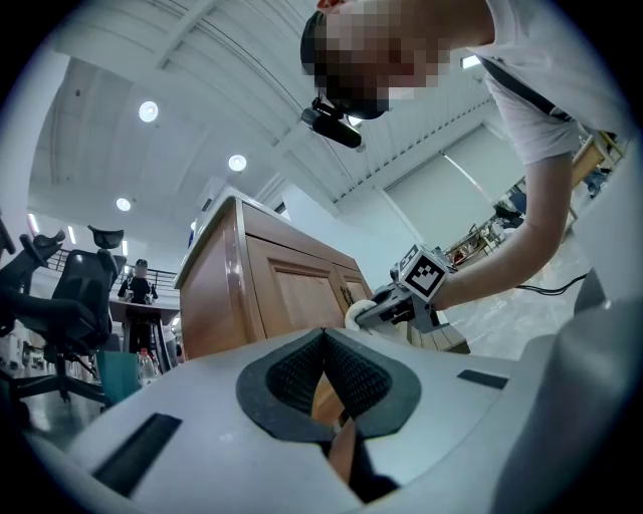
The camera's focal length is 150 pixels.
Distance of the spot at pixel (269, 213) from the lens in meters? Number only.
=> 0.33
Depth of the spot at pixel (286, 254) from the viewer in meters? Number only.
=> 0.30
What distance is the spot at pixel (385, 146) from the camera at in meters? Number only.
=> 2.98
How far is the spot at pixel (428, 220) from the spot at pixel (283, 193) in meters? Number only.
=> 4.91
